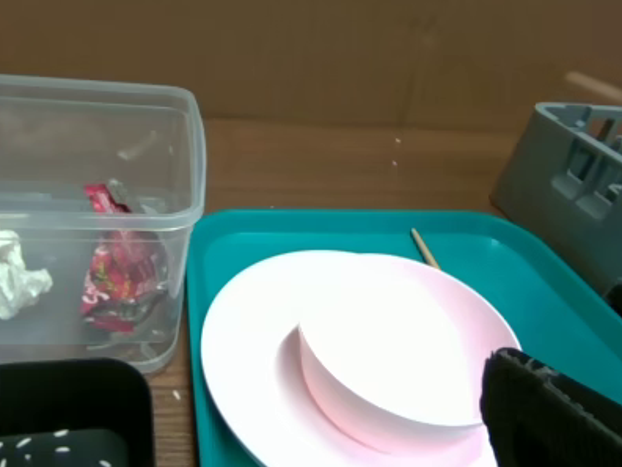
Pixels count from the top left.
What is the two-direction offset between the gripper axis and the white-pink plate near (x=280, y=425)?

Right by 2.0 centimetres, down by 15.0 centimetres

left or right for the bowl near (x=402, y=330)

Right!

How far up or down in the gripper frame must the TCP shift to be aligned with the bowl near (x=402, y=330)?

Down by 14.8 centimetres

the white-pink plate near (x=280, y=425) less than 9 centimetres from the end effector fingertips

nope

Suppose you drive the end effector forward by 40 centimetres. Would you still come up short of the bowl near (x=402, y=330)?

nope

